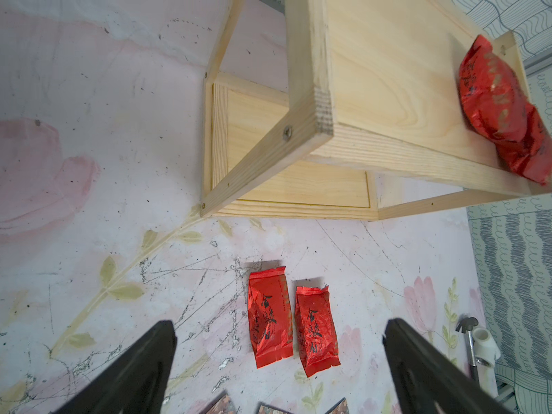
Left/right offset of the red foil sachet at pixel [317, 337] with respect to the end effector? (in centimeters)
Right: 4.9 cm.
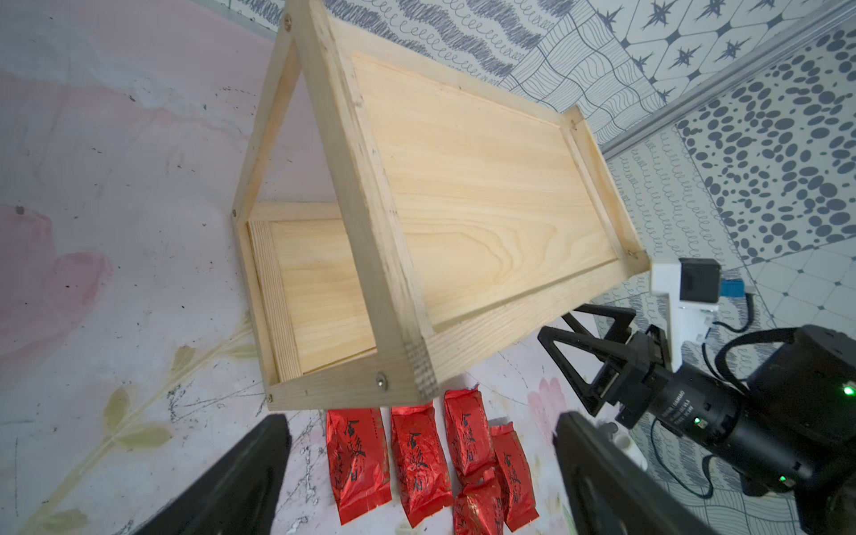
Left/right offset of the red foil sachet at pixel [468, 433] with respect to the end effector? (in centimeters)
Right: 5.5 cm.
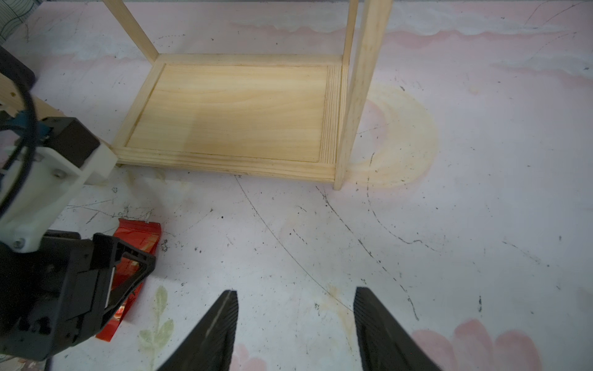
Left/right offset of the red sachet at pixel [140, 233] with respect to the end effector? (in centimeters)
Left: 17.2 cm.
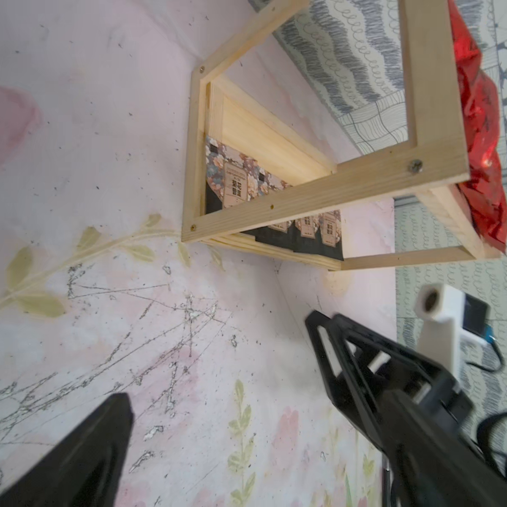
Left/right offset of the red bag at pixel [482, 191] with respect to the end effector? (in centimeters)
Right: 18.2 cm.
